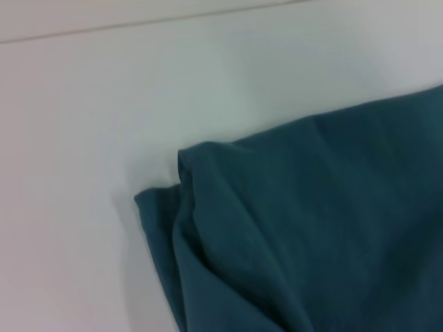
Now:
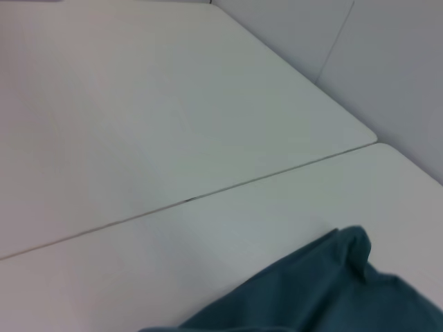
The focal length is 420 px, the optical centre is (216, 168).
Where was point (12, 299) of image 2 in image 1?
[206, 68]
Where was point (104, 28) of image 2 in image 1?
out of view
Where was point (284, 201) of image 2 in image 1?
out of view
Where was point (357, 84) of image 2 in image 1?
out of view
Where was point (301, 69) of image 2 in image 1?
out of view
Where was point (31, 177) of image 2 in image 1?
out of view
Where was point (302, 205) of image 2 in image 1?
out of view
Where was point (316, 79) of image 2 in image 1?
out of view
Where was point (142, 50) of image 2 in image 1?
out of view
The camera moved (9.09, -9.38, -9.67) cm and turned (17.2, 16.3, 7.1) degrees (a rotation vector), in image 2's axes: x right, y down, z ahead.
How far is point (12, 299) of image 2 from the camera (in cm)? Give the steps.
Same point in image 1: (206, 68)
Lens distortion: small
Corrected for the turn = (206, 68) rotated by (-17.2, -16.3, -7.1) degrees = (79, 204)
Shift in y = 204 - 299 = -95 px
Pixels from centre = 204 - 168 = 36 px
Depth = (focal length * move down - pixels from centre * move ahead) / shift = (420 * (-9.38) - 36 * (-9.67)) / (-95) = (-3939.6 - (-348.12)) / (-95) = -3591.48 / (-95) = 37.8 cm
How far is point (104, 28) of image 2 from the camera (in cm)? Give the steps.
Same point in image 1: out of view, so can't triangulate
Depth by eye ~ 83.7 cm
